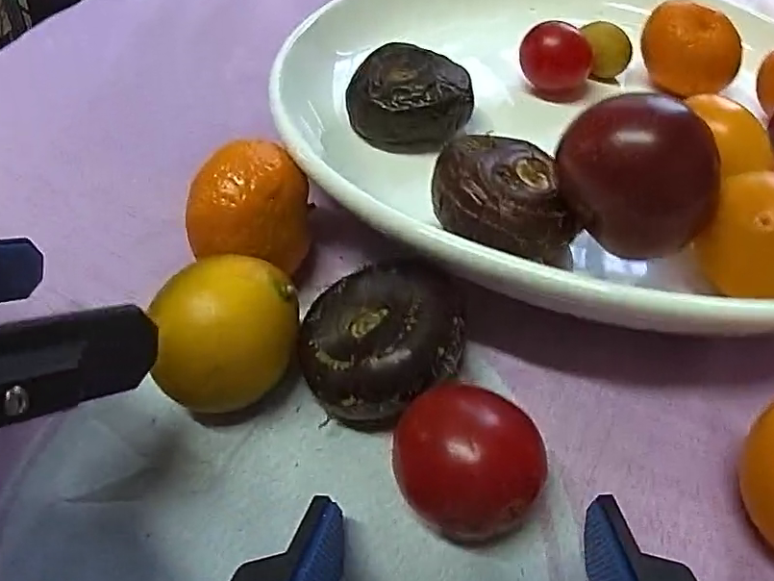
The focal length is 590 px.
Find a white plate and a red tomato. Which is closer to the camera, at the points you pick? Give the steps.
White plate: at (464, 11), depth ≈ 25.6 cm
Red tomato: at (470, 458), depth ≈ 11.0 cm
Compare the depths: 11.0 < 25.6
Closer to the camera: red tomato
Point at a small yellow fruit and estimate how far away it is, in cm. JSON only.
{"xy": [224, 315], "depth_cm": 12.3}
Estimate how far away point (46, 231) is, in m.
0.192
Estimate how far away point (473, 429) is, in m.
0.112
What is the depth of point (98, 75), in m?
0.275
